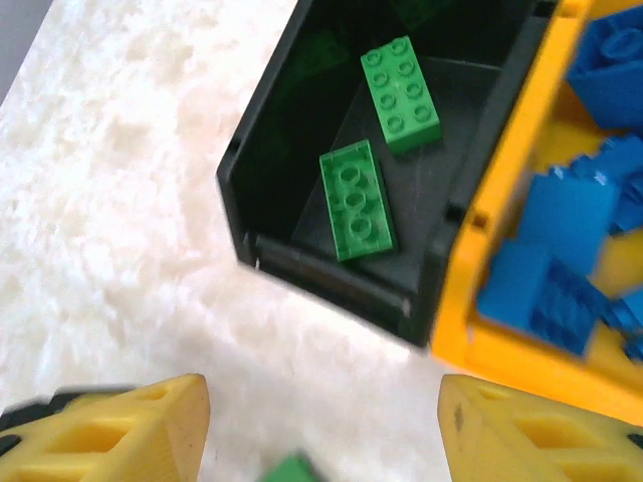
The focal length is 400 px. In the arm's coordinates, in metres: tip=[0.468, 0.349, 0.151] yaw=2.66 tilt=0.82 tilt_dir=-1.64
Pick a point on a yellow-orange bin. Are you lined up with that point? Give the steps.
Yellow-orange bin: pixel (503, 367)
Where the gripper would land, going straight down: (420, 373)
Offset right in the picture ≈ 0.042 m
Offset up in the picture ≈ 0.005 m
Picture right, in the arm's axes = (cos(yaw), sin(yaw)) = (cos(2.66), sin(2.66)) = (-0.886, 0.463)
Picture up, in the arm's axes = (-sin(yaw), cos(yaw)) = (-0.463, -0.886)
Move = offset right × picture right + offset up × picture up = 0.042 × (-0.886, 0.463) + 0.005 × (-0.463, -0.886) = (-0.040, 0.015) m
Target = tip + move = (0.468, 0.349) + (-0.040, 0.015) = (0.428, 0.364) m
Distance to move = √((-0.040)² + 0.015²) = 0.043 m
Lined up (within 0.02 m)? 0.043 ≥ 0.02, so no
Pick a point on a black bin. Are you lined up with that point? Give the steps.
Black bin: pixel (332, 286)
Where the gripper would land, going straight down: (420, 373)
Offset right in the picture ≈ -0.034 m
Offset up in the picture ≈ 0.044 m
Picture right, in the arm's axes = (cos(yaw), sin(yaw)) = (cos(2.66), sin(2.66)) = (-0.886, 0.463)
Picture up, in the arm's axes = (-sin(yaw), cos(yaw)) = (-0.463, -0.886)
Move = offset right × picture right + offset up × picture up = -0.034 × (-0.886, 0.463) + 0.044 × (-0.463, -0.886) = (0.010, -0.055) m
Target = tip + move = (0.468, 0.349) + (0.010, -0.055) = (0.478, 0.294) m
Distance to move = √(0.010² + (-0.055)²) = 0.056 m
Lined up (within 0.02 m)? 0.056 ≥ 0.02, so no
